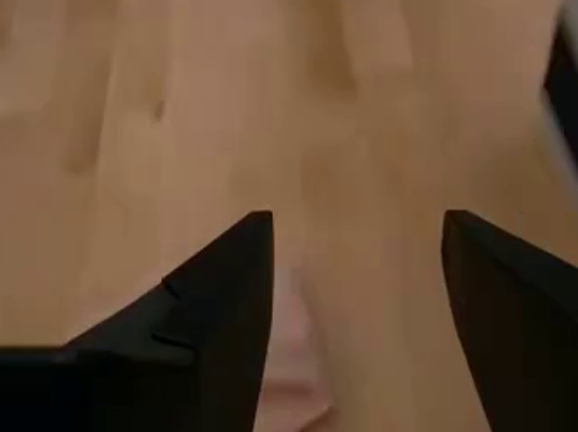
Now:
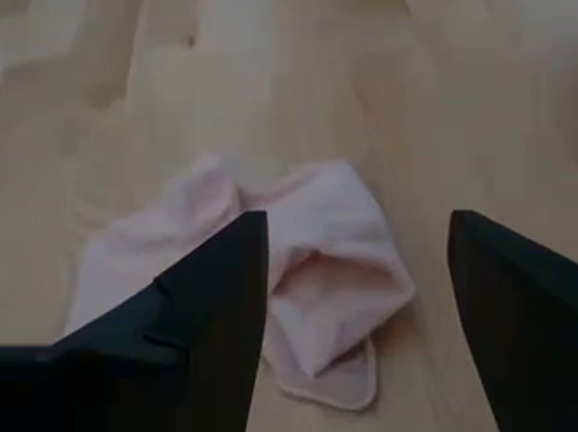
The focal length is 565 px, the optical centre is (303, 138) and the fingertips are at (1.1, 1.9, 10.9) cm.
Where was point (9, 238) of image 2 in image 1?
out of view
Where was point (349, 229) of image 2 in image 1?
[283, 346]
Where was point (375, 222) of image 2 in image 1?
[305, 339]
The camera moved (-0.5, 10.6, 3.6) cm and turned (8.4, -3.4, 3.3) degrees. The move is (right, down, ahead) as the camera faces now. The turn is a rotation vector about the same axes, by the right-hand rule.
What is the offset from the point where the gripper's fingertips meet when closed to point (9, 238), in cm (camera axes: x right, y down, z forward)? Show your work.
Match in image 1: out of view, so can't triangulate
Depth ≈ 27.3 cm
Right of the camera = (x − centre x) × depth / focal length = (9 − 303) × 27.3 / 565 = -14.2 cm
Down from the camera = (y − centre y) × depth / focal length = (238 − 138) × 27.3 / 565 = 4.8 cm
Offset = (right, down, depth) − fingertips = (-14.2, 4.8, 27.3) − (1.1, 1.9, 10.9) = (-15.3, 2.9, 16.4) cm
Would the fingertips close on that exact spot? no
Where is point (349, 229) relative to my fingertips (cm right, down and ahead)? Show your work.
Match in image 1: (283, 346)
Lens distortion: small
Without the rotation = (283, 346) rotated by (-8.4, 3.4, -3.3) degrees = (332, 446)
Disparity in y = 446 − 229 = 217 px
Pixels from centre = 446 − 138 = 308 px
Depth = (focal length × move down − pixels from centre × move ahead) / disparity = (565 × 10.6 − 308 × 3.6) / 217 = (5989 − 1108.8) / 217 = 4880.2 / 217 = 22.5 cm
Right of the camera = (x − centre x) × depth / focal length = (349 − 303) × 22.5 / 565 = 1.8 cm
Down from the camera = (y − centre y) × depth / focal length = (229 − 138) × 22.5 / 565 = 3.6 cm
Offset = (right, down, depth) − fingertips = (1.8, 3.6, 22.5) − (1.1, 1.9, 10.9) = (0.7, 1.7, 11.6) cm
Would the fingertips close on that exact spot? no
